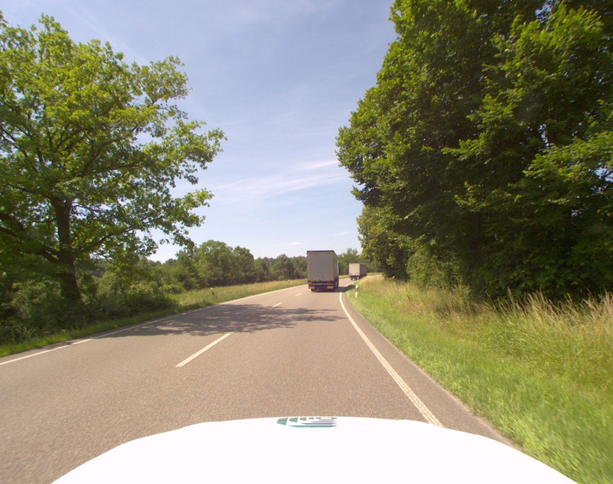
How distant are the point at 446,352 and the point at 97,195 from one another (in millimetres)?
13183

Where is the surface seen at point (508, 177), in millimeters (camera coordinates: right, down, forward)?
(5023, -1564, 9494)

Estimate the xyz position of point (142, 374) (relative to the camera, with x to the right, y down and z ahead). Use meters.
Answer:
(-2.62, 2.10, 5.71)

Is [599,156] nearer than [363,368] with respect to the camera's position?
No

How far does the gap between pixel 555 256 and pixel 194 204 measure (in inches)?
605

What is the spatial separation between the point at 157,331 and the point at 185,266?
6784 centimetres

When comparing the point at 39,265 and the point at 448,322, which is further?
the point at 39,265

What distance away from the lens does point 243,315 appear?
49.3 ft

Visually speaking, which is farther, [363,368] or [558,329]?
[558,329]

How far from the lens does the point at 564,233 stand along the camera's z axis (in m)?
9.80

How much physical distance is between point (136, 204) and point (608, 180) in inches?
735

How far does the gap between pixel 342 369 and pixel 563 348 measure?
146 inches

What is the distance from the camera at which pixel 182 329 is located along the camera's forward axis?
11.1 meters

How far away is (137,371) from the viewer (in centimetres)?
593

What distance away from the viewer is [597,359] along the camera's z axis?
5.29 meters

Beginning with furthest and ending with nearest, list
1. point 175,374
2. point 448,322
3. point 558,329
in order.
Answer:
point 448,322, point 558,329, point 175,374

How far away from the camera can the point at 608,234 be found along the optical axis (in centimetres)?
922

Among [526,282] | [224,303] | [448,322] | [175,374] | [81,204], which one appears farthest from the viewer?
[224,303]

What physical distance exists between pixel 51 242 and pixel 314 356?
42.8 feet

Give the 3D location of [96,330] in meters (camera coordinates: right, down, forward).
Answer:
(-6.37, 2.65, 10.93)

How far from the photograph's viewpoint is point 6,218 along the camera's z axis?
47.1 ft

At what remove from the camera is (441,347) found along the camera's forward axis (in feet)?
22.9

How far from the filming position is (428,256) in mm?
21522
